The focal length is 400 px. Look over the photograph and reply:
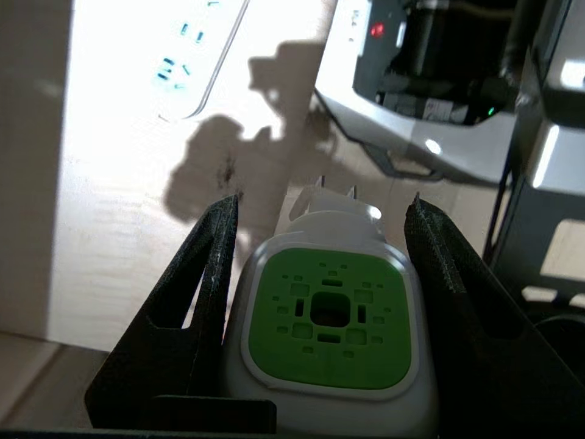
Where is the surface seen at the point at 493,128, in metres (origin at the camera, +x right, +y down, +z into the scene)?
(0.435, -0.197, 0.857)

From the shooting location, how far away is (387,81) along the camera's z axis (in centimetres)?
86.2

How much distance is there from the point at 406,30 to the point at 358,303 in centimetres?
87.6

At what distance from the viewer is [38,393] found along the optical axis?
363 millimetres

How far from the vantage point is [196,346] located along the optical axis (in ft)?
0.24

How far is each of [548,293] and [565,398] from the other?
36.5 centimetres

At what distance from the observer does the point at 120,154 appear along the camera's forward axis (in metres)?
0.35

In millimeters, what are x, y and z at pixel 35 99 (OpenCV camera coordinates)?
(-221, -103, 334)

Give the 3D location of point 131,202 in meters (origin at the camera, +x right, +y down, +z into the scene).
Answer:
(-0.152, -0.016, 0.369)

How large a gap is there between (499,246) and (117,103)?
1.185 ft

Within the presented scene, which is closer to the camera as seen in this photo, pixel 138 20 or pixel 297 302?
pixel 297 302

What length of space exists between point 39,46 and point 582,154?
45.2 cm

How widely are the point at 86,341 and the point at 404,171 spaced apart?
769mm

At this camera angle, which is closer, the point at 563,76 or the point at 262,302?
the point at 262,302

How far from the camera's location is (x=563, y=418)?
2.41 inches

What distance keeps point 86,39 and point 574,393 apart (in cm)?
37.7

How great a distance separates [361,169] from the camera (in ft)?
3.57

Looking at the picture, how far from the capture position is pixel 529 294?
1.211 feet

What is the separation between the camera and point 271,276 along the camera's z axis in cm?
9.0

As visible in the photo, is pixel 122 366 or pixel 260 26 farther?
pixel 260 26

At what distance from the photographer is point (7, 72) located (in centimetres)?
32.6
